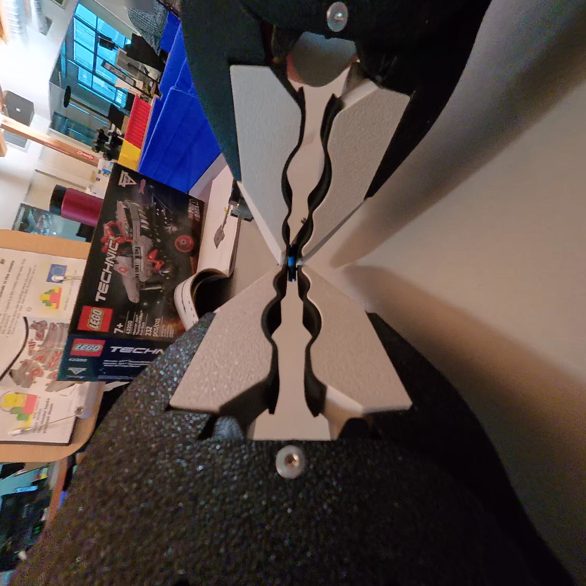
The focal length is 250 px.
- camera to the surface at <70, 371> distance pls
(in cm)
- Estimated at 32.0 cm.
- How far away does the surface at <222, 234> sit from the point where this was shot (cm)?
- Around 35.1 cm.
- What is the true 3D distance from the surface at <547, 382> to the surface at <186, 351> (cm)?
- Somewhere around 12.8 cm.
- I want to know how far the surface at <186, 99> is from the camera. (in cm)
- I'd estimate 33.8 cm.
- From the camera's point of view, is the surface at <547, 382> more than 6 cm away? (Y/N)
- Y
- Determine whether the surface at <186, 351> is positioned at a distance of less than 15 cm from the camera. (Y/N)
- Y
